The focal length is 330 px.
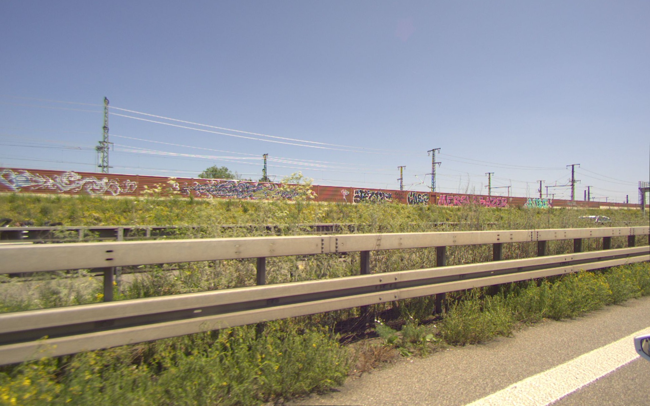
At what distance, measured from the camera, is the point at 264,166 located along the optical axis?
242 feet

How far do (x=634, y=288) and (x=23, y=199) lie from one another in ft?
117

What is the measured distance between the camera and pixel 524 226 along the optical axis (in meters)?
6.03

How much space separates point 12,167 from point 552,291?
37.6 meters

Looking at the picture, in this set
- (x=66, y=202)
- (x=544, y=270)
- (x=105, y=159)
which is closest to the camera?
(x=544, y=270)

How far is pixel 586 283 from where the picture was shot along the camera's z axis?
522 centimetres

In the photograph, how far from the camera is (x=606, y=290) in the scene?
5385 mm

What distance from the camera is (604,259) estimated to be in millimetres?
6502

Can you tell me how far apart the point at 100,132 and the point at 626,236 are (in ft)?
151

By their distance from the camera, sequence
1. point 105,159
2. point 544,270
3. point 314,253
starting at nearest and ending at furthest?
point 314,253 → point 544,270 → point 105,159

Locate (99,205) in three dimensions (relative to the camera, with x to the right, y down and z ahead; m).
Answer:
(-19.07, -0.01, 27.92)

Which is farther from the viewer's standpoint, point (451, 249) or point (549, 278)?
point (549, 278)

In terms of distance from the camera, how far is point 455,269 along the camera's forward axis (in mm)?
4300

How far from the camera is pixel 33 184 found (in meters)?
28.4

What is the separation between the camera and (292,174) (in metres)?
4.90

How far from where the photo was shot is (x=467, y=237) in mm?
4758

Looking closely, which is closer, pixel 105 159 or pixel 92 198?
pixel 92 198

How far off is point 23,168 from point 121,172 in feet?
23.0

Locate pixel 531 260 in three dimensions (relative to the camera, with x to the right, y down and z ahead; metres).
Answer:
(3.17, 0.83, 5.19)

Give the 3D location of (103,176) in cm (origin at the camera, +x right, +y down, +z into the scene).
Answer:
(-2079, -260, 3091)

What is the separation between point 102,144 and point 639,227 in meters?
46.0

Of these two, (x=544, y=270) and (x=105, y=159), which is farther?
(x=105, y=159)

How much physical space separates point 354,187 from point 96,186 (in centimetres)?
2892
